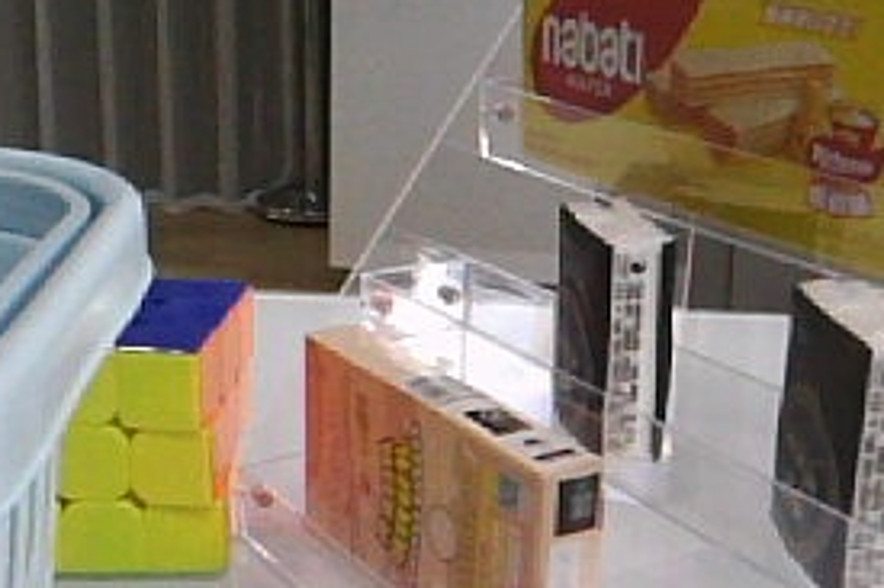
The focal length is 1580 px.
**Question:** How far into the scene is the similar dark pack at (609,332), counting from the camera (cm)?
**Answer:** It's 48.9 cm away.

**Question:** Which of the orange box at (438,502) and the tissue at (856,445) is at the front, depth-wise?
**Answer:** Pretty sure it's the tissue.

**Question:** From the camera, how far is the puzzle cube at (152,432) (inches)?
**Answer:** About 22.1 in.

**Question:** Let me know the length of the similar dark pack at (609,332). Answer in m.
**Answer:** around 0.079 m

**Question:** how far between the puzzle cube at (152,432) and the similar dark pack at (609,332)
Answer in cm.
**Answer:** It's about 17.2 cm.

